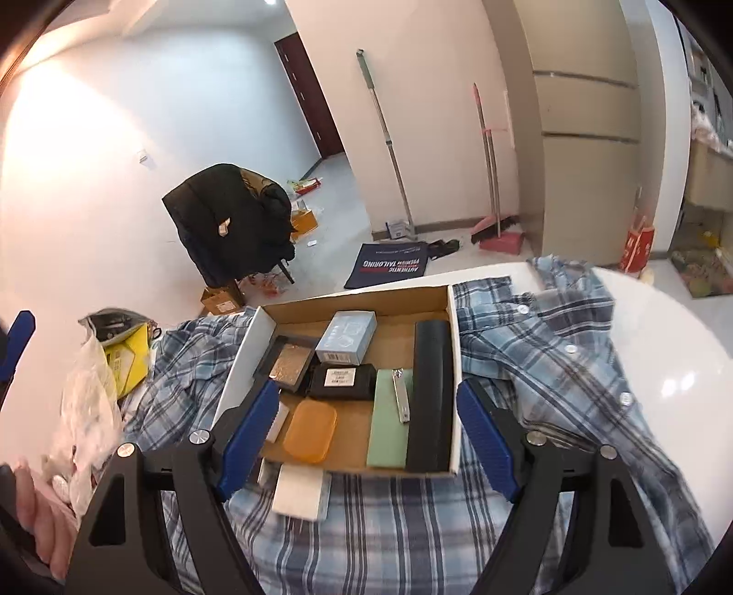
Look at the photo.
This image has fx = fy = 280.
Prompt: Depth comparison between the spot at pixel 265,109 and the cardboard box at 456,366: which is farther?
A. the spot at pixel 265,109 B. the cardboard box at 456,366
Response: A

Prompt: What is the distance between the camera and the nail clipper at 400,396?
A. 12.2 centimetres B. 24.4 centimetres
Response: B

Prompt: Say the depth of the spot at pixel 511,163.
A. 74.4 centimetres B. 123.1 centimetres
Response: B

Prompt: For this image, determine the depth of the spot at pixel 408,380.
A. 25.5 centimetres B. 49.7 centimetres
Response: A

Prompt: From this vantage point, how far off is the spot at pixel 560,236?
A. 103.8 centimetres B. 29.8 centimetres C. 55.6 centimetres
Response: A

Prompt: How far is the spot at pixel 350,392 beyond the spot at pixel 409,534 as seen from the camera?
A. 2.4 centimetres B. 9.0 centimetres C. 17.7 centimetres D. 4.6 centimetres
Response: B

Prompt: Estimate the camera's range to the spot at pixel 425,392.
A. 41.0 centimetres B. 23.2 centimetres
Response: B

